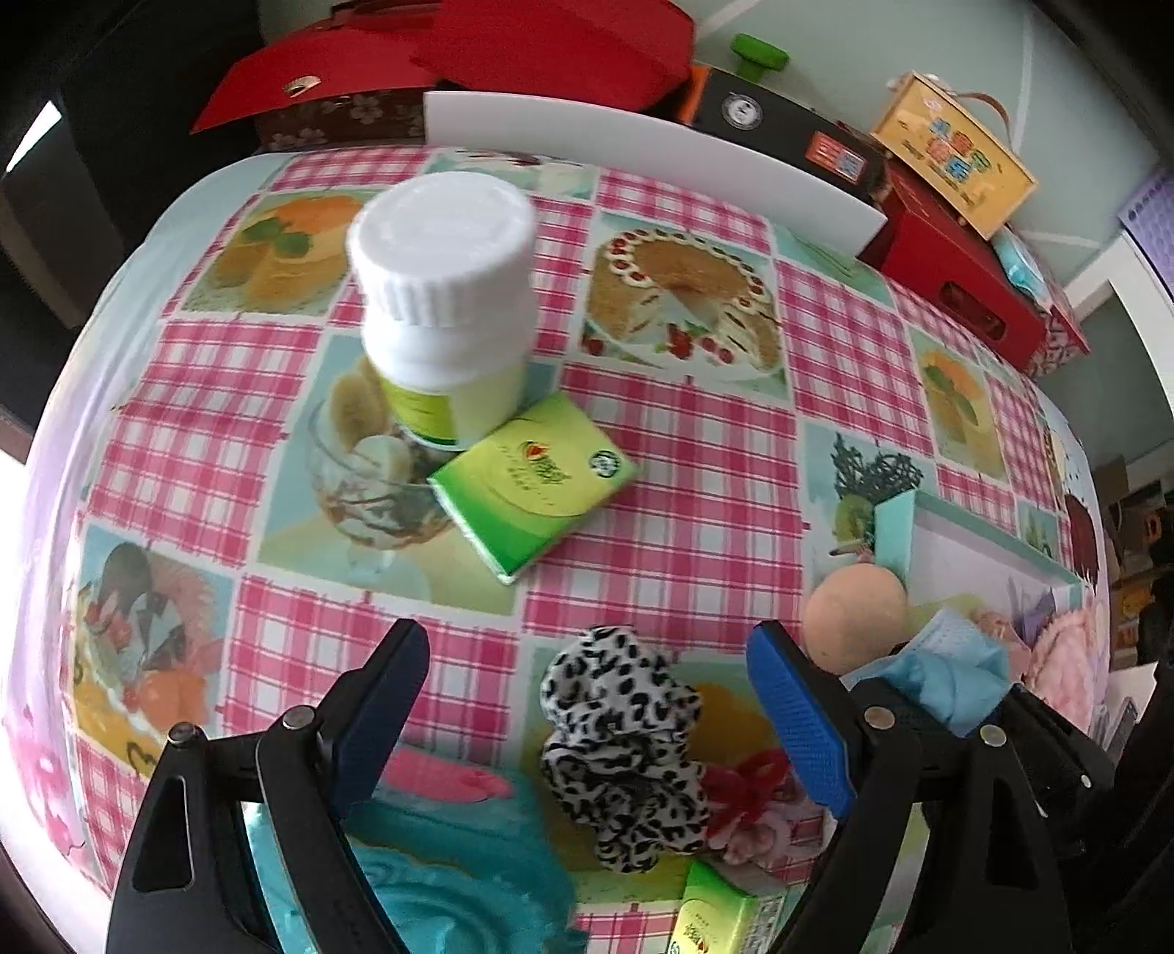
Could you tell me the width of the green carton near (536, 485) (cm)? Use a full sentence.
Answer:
The real width of the green carton near (536, 485) is roughly 6.3 cm.
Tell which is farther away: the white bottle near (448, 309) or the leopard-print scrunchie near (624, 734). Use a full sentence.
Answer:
Seen from the camera, of the white bottle near (448, 309) and the leopard-print scrunchie near (624, 734) the further one is the leopard-print scrunchie.
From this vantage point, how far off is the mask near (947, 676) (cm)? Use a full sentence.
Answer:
The mask near (947, 676) lies at roughly 9.4 cm from the camera.
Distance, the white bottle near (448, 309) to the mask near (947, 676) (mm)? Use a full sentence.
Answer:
From the white bottle near (448, 309) to the mask near (947, 676) it is 171 mm.
